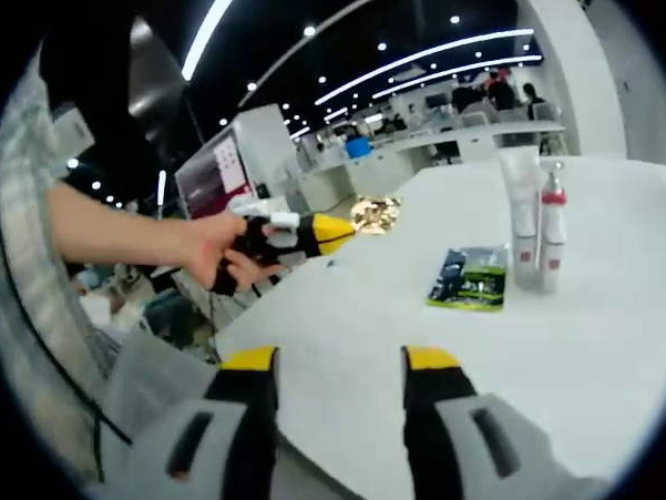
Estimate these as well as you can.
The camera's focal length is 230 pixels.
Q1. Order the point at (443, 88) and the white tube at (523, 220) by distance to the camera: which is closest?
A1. the white tube at (523, 220)

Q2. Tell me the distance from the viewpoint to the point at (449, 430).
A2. 1.6 in

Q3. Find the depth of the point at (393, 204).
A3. 10.0 in

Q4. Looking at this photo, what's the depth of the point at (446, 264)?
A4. 14.5 in

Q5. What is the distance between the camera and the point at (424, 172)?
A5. 39.9 in

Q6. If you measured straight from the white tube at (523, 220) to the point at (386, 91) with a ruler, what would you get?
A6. 241.3 in

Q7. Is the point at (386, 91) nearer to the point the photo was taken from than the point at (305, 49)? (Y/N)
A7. N

